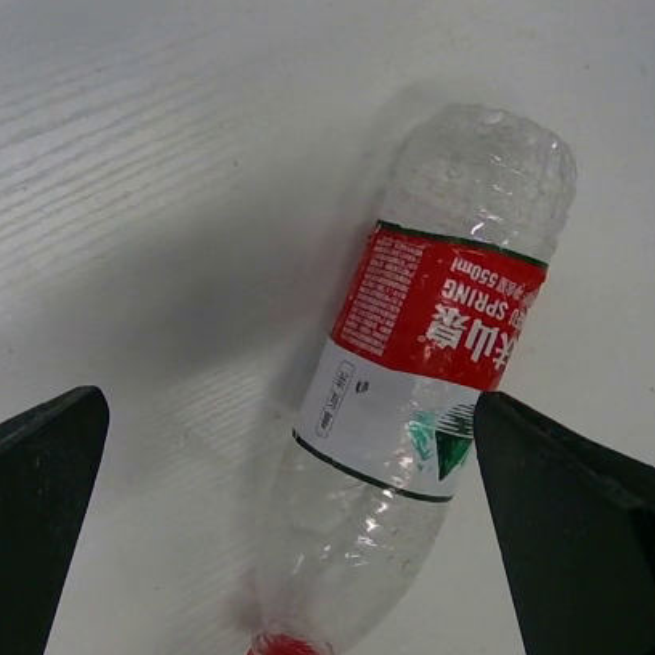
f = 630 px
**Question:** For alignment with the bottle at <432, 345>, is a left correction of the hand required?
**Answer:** No.

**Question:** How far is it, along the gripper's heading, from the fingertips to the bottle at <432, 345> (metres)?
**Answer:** 0.04 metres.

